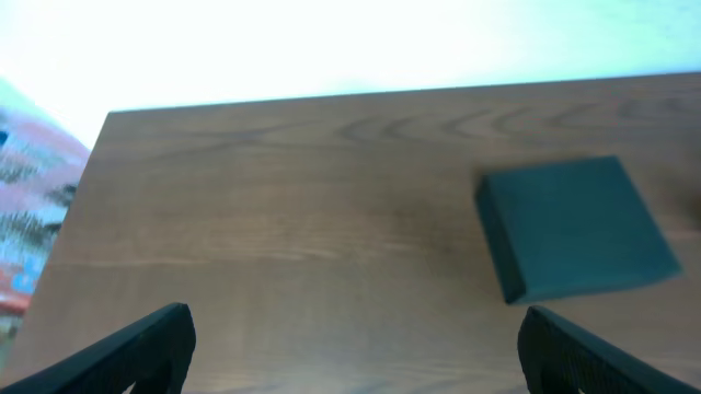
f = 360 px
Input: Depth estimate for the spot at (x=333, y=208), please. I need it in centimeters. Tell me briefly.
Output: 61.8 centimeters from the camera.
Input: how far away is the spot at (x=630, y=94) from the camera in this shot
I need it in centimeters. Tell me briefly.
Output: Somewhere near 68.7 centimeters.
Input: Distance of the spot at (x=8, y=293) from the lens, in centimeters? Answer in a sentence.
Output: It's 79.6 centimeters away.
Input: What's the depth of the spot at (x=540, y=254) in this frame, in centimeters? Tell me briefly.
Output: 46.4 centimeters.
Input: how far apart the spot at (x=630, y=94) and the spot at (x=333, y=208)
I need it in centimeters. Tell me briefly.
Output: ~62.0 centimeters
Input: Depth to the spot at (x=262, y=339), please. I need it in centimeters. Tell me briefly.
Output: Estimated at 52.3 centimeters.
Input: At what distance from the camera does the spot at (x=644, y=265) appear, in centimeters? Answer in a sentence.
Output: I'd say 44.7 centimeters.
